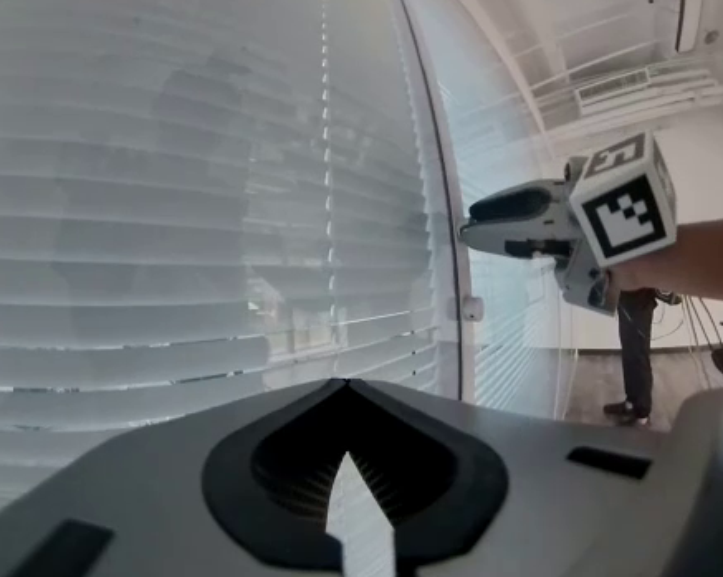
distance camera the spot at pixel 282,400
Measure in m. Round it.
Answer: 0.09
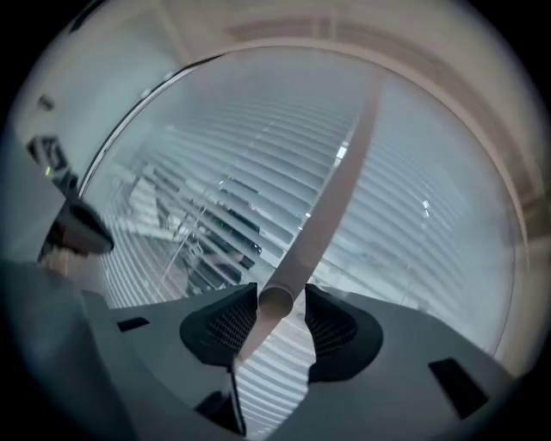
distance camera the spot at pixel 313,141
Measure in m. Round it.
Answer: 0.20
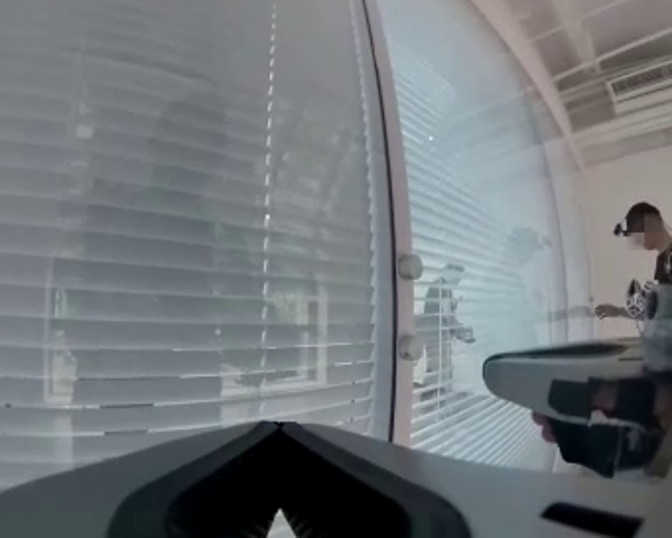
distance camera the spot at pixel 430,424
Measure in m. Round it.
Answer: 0.40
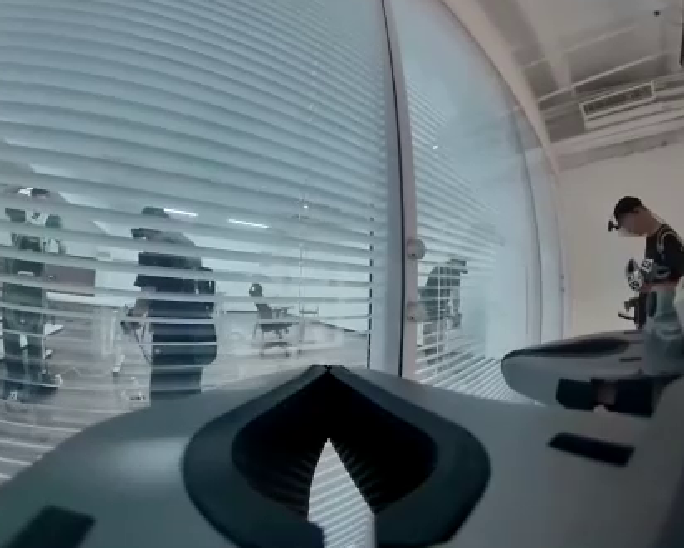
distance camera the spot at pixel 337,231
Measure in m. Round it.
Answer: 0.32
